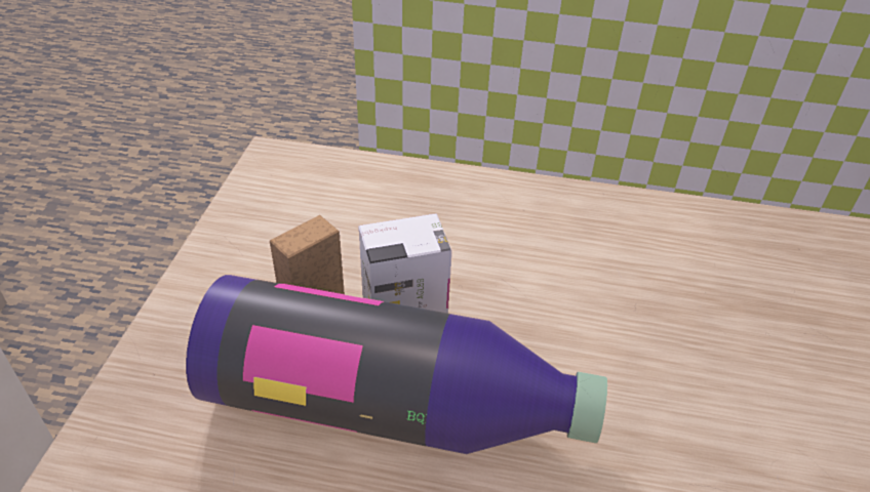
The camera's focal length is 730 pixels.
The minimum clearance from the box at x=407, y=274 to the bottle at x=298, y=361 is 0.005 m.
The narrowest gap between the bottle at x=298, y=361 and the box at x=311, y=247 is 0.007 m.
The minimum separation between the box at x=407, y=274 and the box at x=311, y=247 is 0.012 m.
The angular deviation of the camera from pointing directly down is 47°.
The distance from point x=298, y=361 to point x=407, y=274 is 0.073 m.
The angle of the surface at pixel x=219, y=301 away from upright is 84°.
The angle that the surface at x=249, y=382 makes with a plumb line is 20°.
